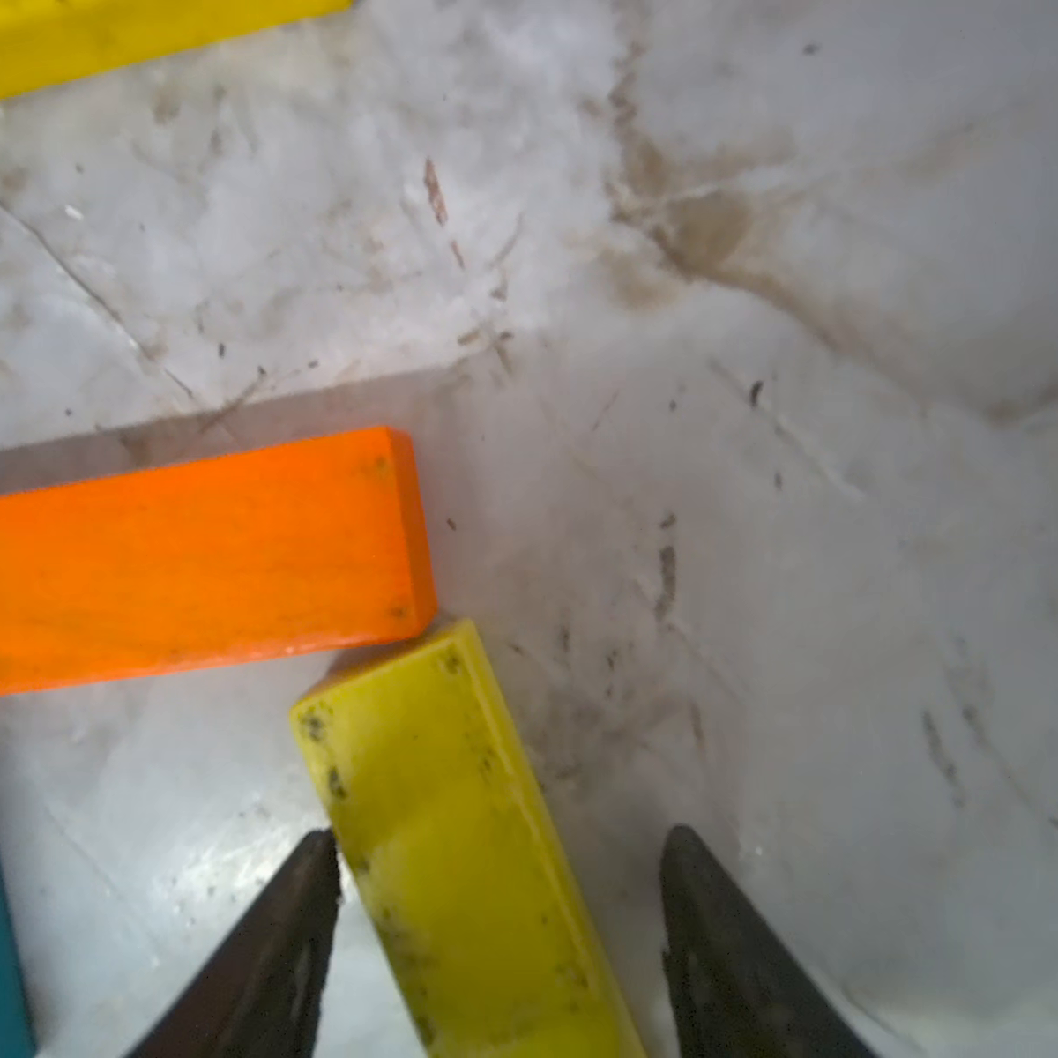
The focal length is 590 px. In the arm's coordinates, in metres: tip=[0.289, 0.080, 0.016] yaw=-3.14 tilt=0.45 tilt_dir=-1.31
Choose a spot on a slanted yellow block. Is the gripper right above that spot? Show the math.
Slanted yellow block: at (454, 826)
Going straight down, the gripper lands at: (505, 863)
Offset right in the picture ~ -0.006 m
Offset up in the picture ~ 0.011 m
Picture right, in the arm's axes = (cos(yaw), sin(yaw)) = (cos(-3.14), sin(-3.14)) = (-1.000, -0.002)
Picture up, in the arm's axes = (-sin(yaw), cos(yaw)) = (0.002, -1.000)
Move = offset right * picture right + offset up * picture up = -0.006 * (-1.000, -0.002) + 0.011 * (0.002, -1.000) = (0.006, -0.011) m
New position = tip + move = (0.289, 0.080) + (0.006, -0.011) = (0.295, 0.069) m
Distance to move = sqrt(0.006**2 + (-0.011)**2) = 0.013 m
Lined up (within 0.02 m)? 0.013 < 0.02, so yes
